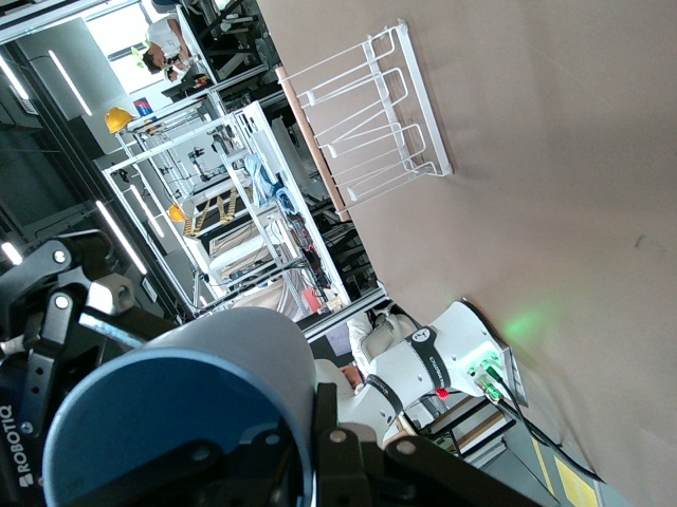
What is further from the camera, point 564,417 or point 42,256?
point 564,417

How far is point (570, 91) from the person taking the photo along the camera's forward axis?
39.2 centimetres

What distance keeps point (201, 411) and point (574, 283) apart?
50.6cm

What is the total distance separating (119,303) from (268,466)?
0.190 metres

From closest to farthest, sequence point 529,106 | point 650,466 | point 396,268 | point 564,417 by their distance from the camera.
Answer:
point 529,106 < point 650,466 < point 564,417 < point 396,268

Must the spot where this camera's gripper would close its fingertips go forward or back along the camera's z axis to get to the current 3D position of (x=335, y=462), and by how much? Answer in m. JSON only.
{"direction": "back", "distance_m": 0.059}

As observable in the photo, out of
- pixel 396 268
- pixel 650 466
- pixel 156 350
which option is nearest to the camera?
pixel 156 350

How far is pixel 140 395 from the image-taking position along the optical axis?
161 millimetres

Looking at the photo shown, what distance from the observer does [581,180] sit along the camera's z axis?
0.436m

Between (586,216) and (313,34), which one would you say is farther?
(313,34)

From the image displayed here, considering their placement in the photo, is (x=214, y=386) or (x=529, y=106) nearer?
(x=214, y=386)

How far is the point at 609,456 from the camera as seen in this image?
2.217 ft

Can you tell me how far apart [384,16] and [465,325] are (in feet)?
2.002

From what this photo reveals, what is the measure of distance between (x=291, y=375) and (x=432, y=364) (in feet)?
2.562

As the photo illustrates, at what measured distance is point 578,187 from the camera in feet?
1.458

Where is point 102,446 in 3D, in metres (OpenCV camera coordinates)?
(-0.084, 0.067, 0.143)

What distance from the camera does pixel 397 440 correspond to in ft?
0.371

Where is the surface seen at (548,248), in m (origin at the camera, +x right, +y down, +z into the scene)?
(0.278, -0.009, 0.546)

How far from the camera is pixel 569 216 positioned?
478 mm

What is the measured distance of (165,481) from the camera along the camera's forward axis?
0.319ft

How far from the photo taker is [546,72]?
0.406 m

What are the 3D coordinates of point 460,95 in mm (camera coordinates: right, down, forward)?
(162, -217, 553)

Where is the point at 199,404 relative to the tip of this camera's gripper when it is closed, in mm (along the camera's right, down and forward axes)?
(-55, 10, 26)

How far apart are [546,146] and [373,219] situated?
0.813 meters

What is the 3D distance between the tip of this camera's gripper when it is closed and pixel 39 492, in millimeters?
208

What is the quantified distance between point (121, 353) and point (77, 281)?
0.053m

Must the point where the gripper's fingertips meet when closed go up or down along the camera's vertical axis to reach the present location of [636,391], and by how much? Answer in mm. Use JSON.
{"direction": "down", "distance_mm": 118}
